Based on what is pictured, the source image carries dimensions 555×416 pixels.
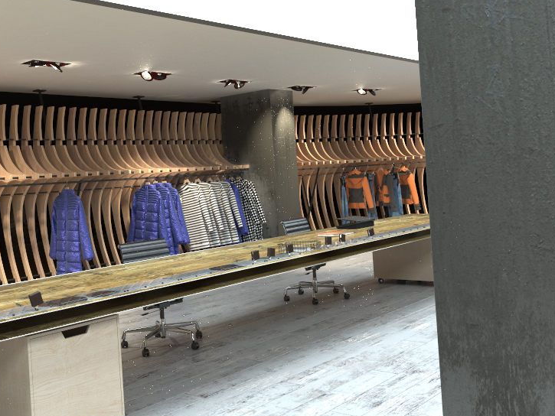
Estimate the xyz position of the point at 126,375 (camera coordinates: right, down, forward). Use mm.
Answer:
(-1071, 1184, 4853)

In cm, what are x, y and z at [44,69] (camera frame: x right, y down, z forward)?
(-277, -164, 788)

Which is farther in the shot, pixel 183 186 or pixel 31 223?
pixel 183 186

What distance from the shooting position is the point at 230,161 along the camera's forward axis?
11.7 meters

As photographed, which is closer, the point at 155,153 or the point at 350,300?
the point at 350,300

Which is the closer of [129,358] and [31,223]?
[129,358]

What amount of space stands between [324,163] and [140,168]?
4.05 m

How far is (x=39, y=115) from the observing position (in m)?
9.16

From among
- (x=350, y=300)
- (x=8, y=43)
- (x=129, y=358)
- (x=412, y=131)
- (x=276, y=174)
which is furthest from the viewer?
(x=412, y=131)

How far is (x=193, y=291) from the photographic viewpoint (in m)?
4.19

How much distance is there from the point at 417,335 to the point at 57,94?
686 centimetres

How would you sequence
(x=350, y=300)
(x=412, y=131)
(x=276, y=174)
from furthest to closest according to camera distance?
(x=412, y=131) > (x=276, y=174) > (x=350, y=300)

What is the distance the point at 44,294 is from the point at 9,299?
188 mm

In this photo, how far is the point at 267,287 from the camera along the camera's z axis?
327 inches

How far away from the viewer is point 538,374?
37.6 inches

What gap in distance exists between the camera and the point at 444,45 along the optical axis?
3.27 ft

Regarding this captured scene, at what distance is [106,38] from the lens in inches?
253

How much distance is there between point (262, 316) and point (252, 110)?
5.48m

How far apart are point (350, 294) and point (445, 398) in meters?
6.54

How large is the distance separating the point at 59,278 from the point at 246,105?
732 centimetres

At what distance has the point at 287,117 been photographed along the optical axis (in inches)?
451

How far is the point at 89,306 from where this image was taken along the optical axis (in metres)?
3.89

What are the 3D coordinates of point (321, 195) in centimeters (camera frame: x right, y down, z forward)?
(89, -26, 1392)
